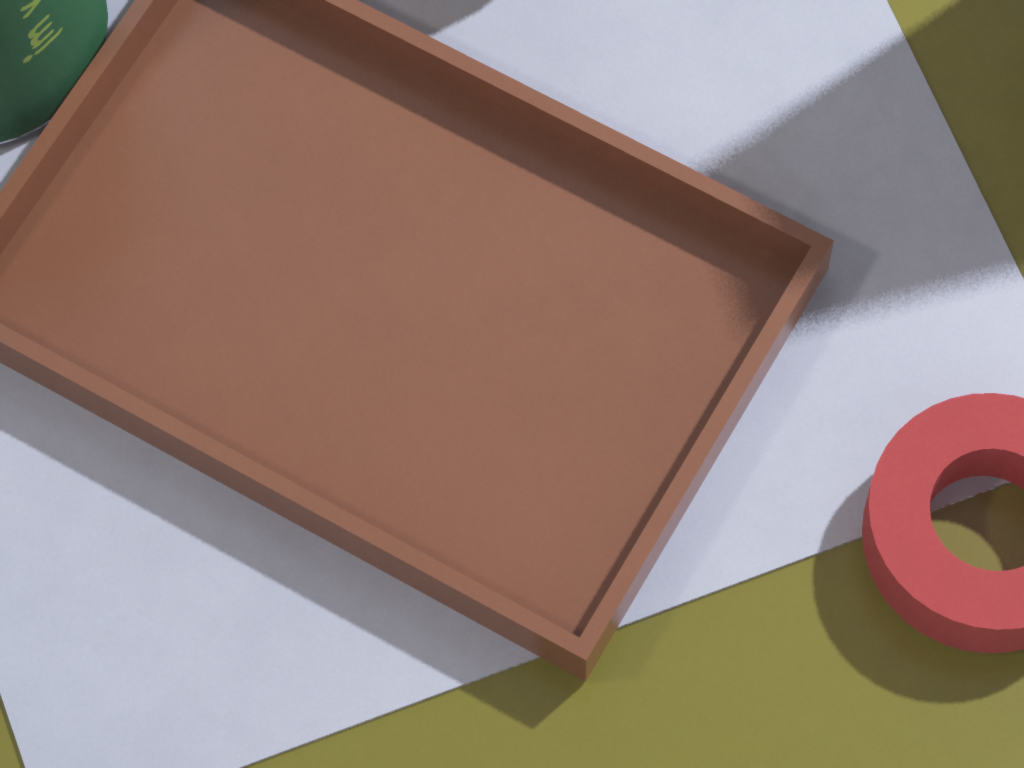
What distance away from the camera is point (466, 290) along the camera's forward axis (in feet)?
2.69

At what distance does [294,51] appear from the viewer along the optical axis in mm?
846

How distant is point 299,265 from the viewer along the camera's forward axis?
82.2 centimetres

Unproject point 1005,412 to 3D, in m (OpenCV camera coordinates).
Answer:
(0.123, 0.007, 0.787)

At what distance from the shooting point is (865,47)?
2.783ft

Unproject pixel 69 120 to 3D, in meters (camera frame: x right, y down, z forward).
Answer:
(-0.115, -0.068, 0.823)

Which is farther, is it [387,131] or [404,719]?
[387,131]

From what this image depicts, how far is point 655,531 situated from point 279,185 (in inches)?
5.55

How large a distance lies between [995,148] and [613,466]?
0.449 feet

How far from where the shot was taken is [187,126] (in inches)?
33.00

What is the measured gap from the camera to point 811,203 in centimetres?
83.1

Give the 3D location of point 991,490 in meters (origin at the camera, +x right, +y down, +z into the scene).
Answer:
(0.121, 0.027, 0.801)

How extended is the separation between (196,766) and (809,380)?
0.18 metres

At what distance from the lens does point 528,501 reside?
2.614ft

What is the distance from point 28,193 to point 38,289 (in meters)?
0.03

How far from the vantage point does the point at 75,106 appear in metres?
0.82

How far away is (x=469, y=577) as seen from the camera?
0.79 metres

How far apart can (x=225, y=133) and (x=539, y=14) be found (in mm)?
91

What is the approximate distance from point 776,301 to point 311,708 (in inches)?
6.27
